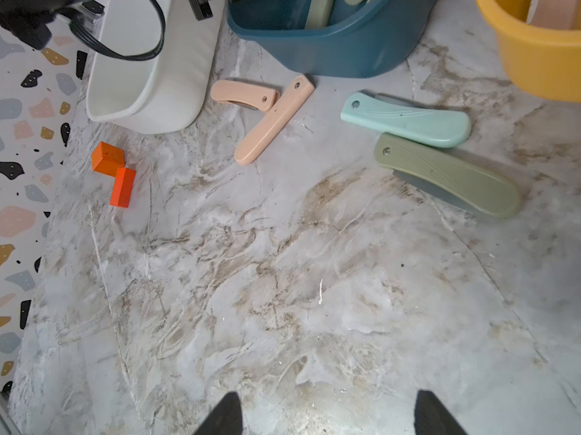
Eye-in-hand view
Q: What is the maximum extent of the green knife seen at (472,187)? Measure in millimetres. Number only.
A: 98
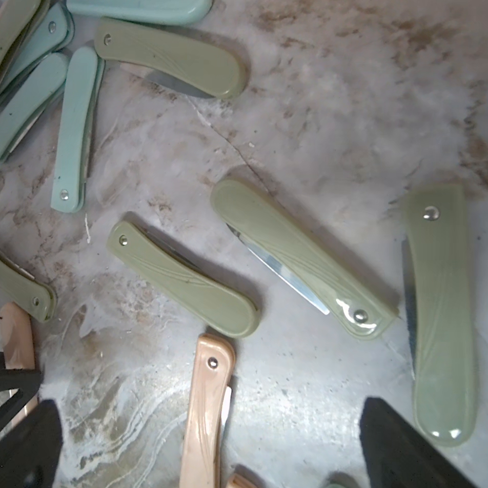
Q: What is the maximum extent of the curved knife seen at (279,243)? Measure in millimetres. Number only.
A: 98
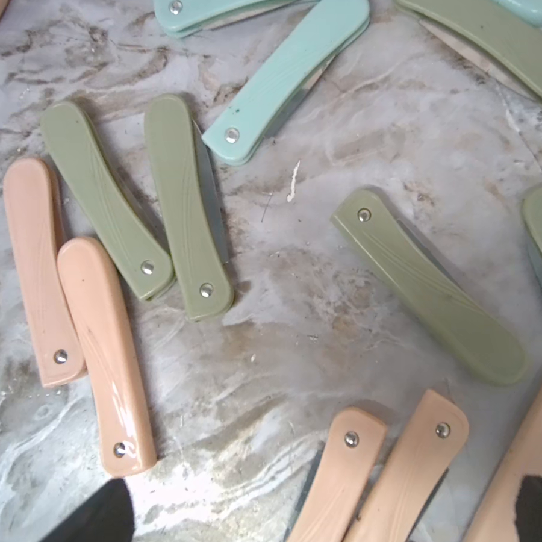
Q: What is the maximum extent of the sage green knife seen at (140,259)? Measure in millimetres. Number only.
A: 98
